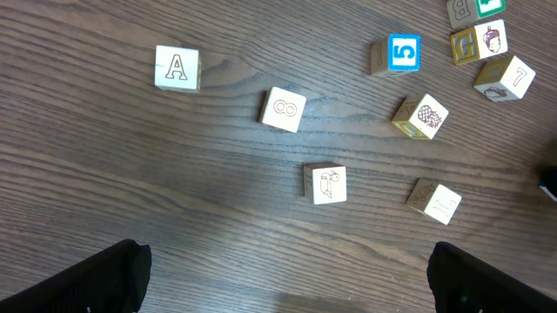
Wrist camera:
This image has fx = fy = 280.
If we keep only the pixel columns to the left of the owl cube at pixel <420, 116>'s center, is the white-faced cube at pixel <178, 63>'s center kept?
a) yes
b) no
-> a
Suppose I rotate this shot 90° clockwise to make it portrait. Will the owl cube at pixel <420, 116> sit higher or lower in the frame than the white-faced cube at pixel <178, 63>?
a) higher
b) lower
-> b
